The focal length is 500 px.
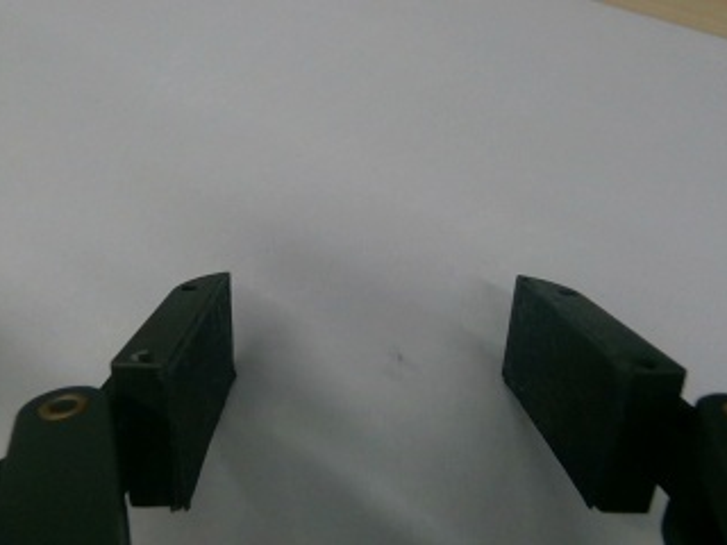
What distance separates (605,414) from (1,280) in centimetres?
12.7

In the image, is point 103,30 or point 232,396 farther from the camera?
point 103,30

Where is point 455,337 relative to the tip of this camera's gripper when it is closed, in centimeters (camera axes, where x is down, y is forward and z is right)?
(0.8, 0.1, 2.1)

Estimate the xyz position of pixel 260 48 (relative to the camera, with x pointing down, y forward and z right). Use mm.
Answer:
(-75, 163, -35)

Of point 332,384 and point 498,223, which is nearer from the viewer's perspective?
point 332,384

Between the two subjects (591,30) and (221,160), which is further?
(591,30)

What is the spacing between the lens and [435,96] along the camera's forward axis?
157 mm

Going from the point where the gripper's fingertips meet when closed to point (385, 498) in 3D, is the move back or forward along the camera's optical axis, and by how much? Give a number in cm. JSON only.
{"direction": "back", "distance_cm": 1.9}

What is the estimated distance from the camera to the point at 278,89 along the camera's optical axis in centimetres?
15.3

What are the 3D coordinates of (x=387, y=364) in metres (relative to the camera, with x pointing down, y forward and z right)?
(0.020, 0.109, 0.005)

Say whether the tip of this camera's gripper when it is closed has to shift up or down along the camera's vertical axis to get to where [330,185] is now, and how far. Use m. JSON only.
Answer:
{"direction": "up", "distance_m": 0.030}

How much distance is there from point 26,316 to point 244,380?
0.174ft

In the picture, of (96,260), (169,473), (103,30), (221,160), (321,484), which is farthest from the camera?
(103,30)

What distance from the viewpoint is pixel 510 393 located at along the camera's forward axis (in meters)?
0.106

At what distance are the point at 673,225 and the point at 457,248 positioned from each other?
0.194ft

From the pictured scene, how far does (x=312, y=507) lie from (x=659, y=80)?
0.169m

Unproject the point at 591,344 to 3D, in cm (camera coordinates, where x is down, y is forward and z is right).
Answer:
(1.0, 7.1, 3.2)

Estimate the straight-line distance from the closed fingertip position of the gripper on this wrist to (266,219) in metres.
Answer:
0.035

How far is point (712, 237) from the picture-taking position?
135 mm

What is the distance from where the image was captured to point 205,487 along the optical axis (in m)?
0.092

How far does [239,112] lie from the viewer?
14.6cm

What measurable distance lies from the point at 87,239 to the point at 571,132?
140 mm

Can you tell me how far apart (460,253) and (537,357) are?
4.5 centimetres

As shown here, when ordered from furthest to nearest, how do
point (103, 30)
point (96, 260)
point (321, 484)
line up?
point (103, 30)
point (96, 260)
point (321, 484)

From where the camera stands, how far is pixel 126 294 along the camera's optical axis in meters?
0.111

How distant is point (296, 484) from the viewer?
0.094m

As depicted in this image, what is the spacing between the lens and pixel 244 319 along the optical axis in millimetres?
111
